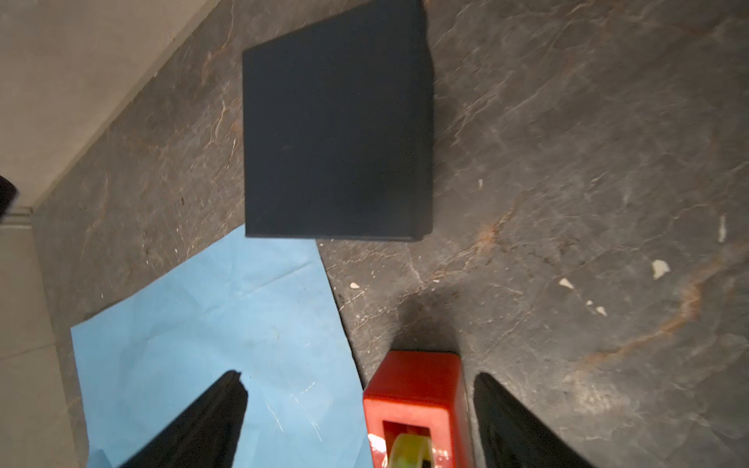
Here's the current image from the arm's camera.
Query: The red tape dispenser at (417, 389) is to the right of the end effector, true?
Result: yes
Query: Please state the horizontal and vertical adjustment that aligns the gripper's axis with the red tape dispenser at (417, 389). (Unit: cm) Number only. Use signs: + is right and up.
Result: [3.5, -7.2]
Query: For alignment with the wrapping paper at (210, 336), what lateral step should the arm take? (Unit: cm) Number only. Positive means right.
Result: -19.4
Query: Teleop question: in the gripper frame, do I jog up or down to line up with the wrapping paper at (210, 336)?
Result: down
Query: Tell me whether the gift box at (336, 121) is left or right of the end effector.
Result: left
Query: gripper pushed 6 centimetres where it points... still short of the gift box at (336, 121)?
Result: yes
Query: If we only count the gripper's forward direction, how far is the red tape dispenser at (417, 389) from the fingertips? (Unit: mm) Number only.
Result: 48
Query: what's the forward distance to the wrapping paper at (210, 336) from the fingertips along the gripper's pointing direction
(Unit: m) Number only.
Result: 0.180
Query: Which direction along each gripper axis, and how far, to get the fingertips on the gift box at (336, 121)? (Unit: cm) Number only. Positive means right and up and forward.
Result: [-1.7, 7.3, 11.3]
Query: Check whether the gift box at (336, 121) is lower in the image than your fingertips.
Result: no
